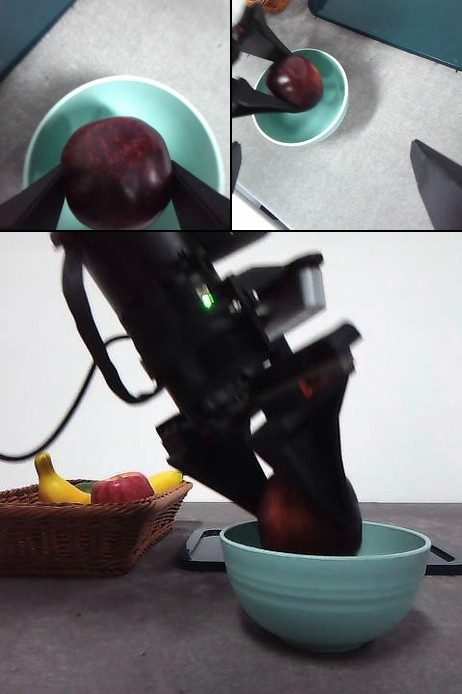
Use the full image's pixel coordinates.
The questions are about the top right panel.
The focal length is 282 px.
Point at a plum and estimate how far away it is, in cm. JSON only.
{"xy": [297, 81], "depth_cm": 28.7}
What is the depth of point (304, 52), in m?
0.349
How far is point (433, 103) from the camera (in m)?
0.327
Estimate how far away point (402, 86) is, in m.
0.346
